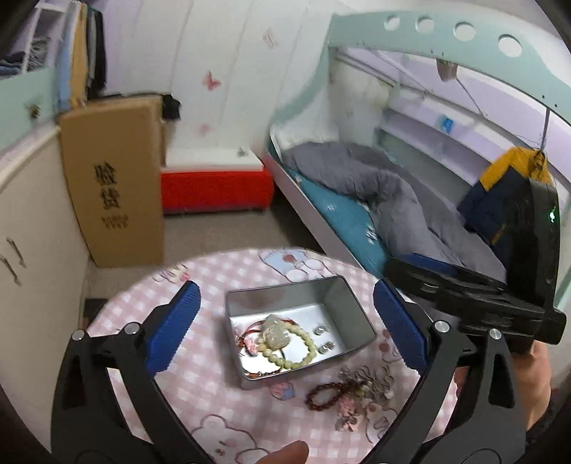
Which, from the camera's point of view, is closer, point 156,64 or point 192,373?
point 192,373

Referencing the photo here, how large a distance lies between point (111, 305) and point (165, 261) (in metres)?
1.007

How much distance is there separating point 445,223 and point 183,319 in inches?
52.33

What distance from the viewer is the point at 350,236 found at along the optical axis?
3.157 ft

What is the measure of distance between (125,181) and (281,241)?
1017mm

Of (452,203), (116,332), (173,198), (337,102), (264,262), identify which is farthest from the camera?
(337,102)

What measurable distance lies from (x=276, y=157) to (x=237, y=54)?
805 mm

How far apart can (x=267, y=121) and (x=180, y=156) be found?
69.8 centimetres

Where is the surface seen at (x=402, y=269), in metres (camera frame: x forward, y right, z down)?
(0.123, 0.072, 0.031)

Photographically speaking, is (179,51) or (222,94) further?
(222,94)

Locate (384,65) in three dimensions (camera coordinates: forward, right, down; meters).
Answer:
(1.494, 0.883, -1.410)

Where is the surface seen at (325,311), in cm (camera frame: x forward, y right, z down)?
(28.4, 5.3, 12.6)

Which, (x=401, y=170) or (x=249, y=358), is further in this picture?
(x=401, y=170)

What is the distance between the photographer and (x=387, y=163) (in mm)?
1507

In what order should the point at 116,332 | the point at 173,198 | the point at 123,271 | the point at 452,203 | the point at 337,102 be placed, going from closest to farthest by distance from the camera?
the point at 116,332
the point at 123,271
the point at 173,198
the point at 452,203
the point at 337,102

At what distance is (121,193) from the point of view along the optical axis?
74.5 centimetres

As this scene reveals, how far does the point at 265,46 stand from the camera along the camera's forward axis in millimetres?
1166

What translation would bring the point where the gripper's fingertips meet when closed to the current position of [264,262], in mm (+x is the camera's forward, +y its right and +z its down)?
(204, -35, 31)

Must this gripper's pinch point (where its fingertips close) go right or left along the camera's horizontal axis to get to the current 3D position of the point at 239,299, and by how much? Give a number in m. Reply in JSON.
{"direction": "left", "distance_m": 0.050}

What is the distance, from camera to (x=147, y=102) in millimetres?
609

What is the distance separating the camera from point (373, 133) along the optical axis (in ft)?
6.609

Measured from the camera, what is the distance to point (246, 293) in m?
0.214

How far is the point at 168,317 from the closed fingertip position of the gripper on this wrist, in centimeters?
7.4

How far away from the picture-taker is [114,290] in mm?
829

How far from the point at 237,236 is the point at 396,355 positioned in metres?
1.251

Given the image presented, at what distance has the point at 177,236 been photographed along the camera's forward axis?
125.2 centimetres

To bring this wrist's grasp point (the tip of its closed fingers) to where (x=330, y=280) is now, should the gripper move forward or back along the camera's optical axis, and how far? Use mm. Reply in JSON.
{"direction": "forward", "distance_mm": 126}
